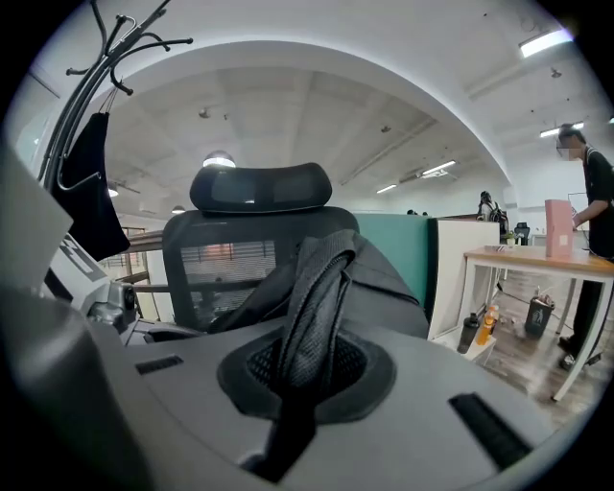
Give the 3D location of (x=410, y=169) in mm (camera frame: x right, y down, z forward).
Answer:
(3317, -2533, 3983)

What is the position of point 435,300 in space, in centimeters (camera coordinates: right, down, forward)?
(66.2, 29.9, 60.6)

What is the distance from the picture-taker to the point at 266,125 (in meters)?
2.414

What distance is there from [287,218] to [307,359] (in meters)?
0.332

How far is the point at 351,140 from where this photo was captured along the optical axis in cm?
313.8

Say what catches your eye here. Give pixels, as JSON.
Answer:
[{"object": "strap", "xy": [321, 279]}, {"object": "coat rack", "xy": [88, 84]}]

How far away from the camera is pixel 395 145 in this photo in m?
3.016

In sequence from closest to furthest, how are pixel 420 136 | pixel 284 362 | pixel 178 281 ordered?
pixel 284 362 → pixel 178 281 → pixel 420 136

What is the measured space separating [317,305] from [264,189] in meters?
0.362

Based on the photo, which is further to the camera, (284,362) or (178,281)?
(178,281)

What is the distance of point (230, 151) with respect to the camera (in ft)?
9.274

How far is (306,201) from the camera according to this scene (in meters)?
0.374

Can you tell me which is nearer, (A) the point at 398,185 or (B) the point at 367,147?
(B) the point at 367,147

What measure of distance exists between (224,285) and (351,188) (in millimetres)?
6177

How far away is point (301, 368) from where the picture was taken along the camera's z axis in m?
0.069

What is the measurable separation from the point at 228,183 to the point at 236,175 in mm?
33

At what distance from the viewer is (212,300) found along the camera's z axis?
276 millimetres

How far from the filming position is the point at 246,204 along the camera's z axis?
1.123 feet
